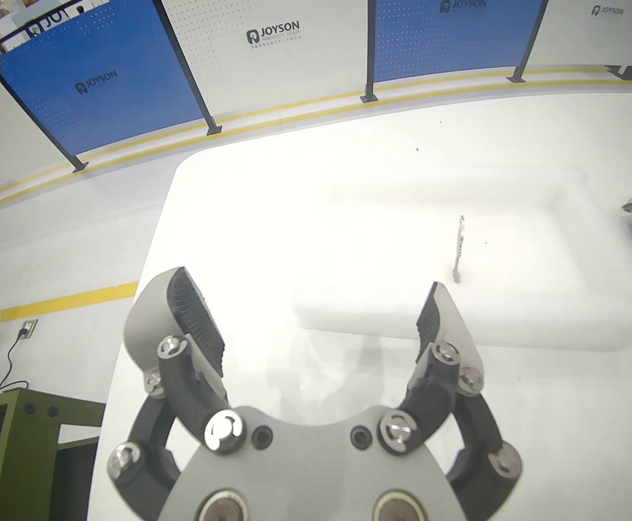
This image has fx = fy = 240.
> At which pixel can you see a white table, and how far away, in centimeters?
(x=237, y=206), 29.0 centimetres
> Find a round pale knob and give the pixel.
Not in the image
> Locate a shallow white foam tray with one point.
(x=386, y=246)
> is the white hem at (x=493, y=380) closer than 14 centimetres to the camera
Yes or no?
No white hem in view
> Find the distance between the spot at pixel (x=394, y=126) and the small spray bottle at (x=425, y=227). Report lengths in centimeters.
No small spray bottle in this image
